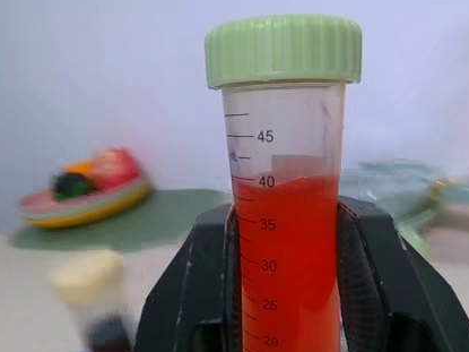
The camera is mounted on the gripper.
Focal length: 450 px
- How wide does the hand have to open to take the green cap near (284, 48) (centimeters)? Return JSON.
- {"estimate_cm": 1.1}
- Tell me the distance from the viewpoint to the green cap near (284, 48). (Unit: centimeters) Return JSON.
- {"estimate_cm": 7.7}
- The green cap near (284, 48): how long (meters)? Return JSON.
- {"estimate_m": 0.030}
